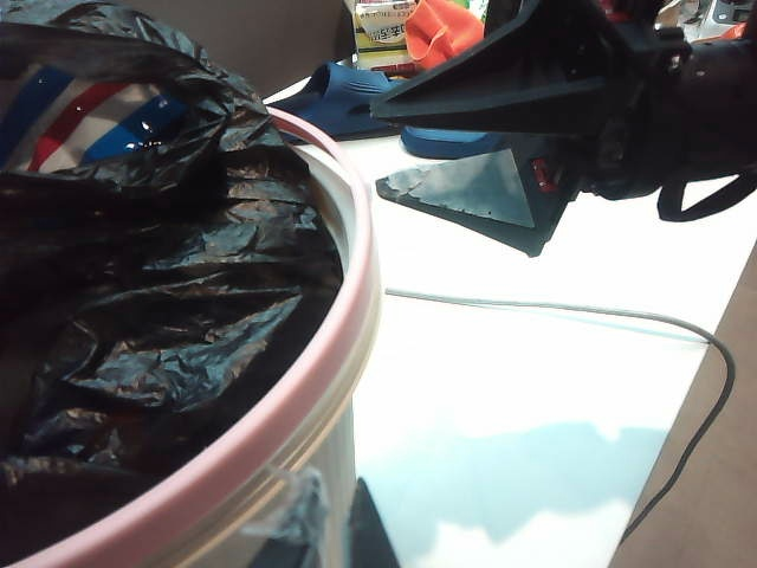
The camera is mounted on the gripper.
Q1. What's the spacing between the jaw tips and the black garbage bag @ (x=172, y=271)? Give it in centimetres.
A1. 11.5

